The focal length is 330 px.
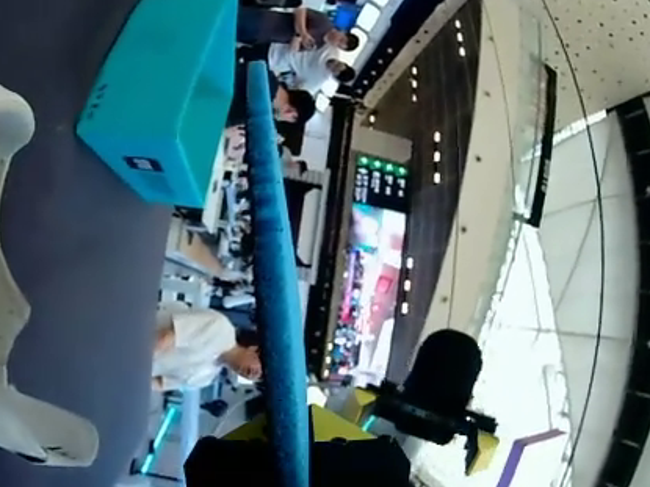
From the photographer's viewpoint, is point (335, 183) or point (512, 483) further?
point (335, 183)

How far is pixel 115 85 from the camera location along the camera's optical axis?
317 millimetres

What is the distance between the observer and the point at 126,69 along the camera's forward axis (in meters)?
0.323

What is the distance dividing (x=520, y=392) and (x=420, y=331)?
233.4 cm

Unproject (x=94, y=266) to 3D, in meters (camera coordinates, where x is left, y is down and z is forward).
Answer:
(0.359, 0.028, 0.429)

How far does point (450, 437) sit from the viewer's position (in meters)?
0.259

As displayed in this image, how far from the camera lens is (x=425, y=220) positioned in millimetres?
6525

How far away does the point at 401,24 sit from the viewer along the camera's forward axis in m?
5.957

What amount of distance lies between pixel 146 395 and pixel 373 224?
254.59 inches

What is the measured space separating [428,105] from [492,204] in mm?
2983

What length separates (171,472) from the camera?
295.5cm

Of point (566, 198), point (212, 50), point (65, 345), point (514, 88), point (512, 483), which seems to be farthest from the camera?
point (514, 88)

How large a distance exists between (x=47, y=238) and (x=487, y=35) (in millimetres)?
7057

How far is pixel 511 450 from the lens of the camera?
1.647 m

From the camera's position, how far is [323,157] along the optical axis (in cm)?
736.8

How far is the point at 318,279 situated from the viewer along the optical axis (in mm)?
7157

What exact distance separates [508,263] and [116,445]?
567.3 centimetres

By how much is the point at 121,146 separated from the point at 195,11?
8.50 inches

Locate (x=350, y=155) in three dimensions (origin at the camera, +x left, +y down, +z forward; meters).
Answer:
(-0.565, -1.936, 7.128)

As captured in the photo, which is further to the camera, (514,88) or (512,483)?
(514,88)

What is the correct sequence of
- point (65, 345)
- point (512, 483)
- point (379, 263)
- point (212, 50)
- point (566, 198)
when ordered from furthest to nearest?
1. point (379, 263)
2. point (566, 198)
3. point (512, 483)
4. point (212, 50)
5. point (65, 345)

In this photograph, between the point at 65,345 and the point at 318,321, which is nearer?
the point at 65,345

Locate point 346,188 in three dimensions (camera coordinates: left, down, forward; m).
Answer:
(-0.477, -1.182, 7.070)
